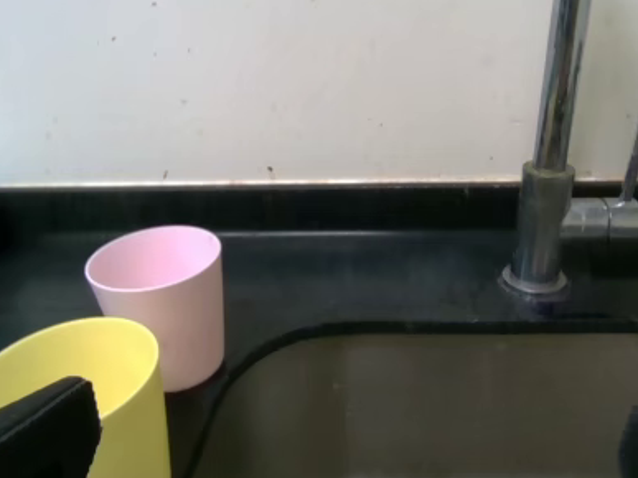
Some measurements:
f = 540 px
**Left or right: where is the pink cup at <154, 272> relative to the jaws?**
left

**Left or right: where is the yellow cup at <103, 350> relative to the jaws?**
left

**Left or right: where is the faucet relative to the jaws?**
right

**How far forward, along the gripper's axis, is the pink cup at <154, 272> from the tips of the jaws? (in centimeters) Digits only.**
21.5

**What's the z-distance of the faucet from the camera? (in centimeters) Digits only.**
41.4

**How far off is the yellow cup at <103, 350> from whoever took this picture? (in centimeters) Digits only.**
26.6

